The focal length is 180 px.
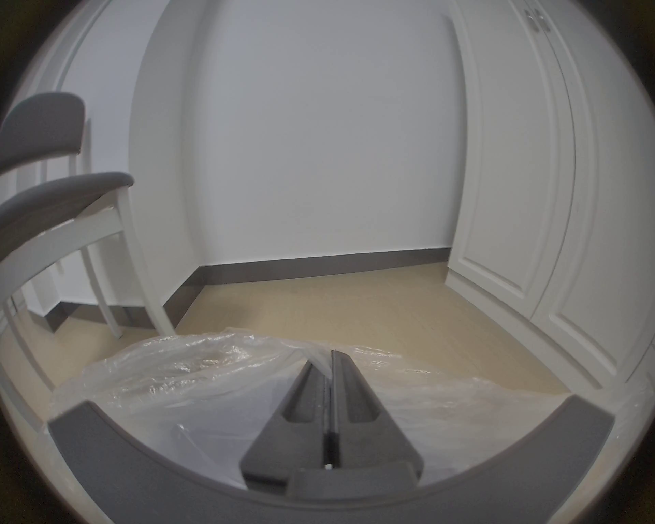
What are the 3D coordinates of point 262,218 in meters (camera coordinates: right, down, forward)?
(-0.250, -0.170, 0.641)

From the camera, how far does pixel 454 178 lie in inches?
28.70

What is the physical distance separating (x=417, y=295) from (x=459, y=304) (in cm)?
17.4

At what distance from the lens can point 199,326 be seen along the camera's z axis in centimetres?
46.5

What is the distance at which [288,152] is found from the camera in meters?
0.564

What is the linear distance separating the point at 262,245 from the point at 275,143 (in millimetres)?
392

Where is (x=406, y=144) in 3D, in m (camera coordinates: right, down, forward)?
(0.340, -0.508, 0.624)

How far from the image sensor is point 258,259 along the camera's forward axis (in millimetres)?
703

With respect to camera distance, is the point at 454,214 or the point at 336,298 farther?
the point at 454,214

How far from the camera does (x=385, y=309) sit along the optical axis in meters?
0.573

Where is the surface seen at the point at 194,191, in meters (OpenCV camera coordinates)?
(-0.498, -0.268, 0.536)

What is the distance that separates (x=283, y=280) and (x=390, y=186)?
24.12 inches

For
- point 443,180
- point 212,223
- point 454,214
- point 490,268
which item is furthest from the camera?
point 454,214

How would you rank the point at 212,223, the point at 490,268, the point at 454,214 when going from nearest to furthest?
the point at 490,268, the point at 212,223, the point at 454,214

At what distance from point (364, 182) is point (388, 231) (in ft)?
0.804

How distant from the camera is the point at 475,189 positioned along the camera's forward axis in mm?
489

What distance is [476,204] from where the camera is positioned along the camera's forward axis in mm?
493

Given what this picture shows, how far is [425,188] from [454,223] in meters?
0.296

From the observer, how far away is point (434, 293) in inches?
25.61

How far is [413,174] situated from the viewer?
2.251 ft

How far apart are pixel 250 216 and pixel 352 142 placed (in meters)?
0.484

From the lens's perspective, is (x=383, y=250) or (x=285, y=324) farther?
(x=383, y=250)

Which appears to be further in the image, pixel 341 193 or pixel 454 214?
pixel 454 214
